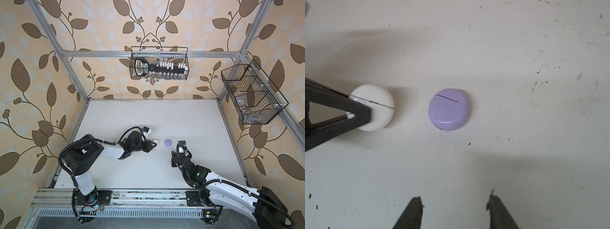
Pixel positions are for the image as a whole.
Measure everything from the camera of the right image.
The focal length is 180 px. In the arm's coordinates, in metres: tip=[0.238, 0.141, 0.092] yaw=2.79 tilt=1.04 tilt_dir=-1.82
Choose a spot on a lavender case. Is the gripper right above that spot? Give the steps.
Lavender case: pixel (448, 109)
Going straight down, the gripper lands at: (467, 214)
Offset right in the image ~ -0.015 m
Offset up in the image ~ 0.096 m
Image right, in the arm's axes = (cos(yaw), sin(yaw)) = (cos(2.79), sin(2.79)) = (-0.939, 0.344)
Image up, in the arm's axes = (-sin(yaw), cos(yaw)) = (-0.344, -0.939)
Move = offset right * image right + offset up * image up = -0.015 * (-0.939, 0.344) + 0.096 * (-0.344, -0.939) = (-0.019, -0.095) m
New position = tip + move = (0.238, 0.141) + (-0.019, -0.095) = (0.219, 0.046) m
Distance to move = sqrt((-0.019)**2 + (-0.095)**2) = 0.097 m
Lined up (within 0.02 m)? 0.097 >= 0.02, so no
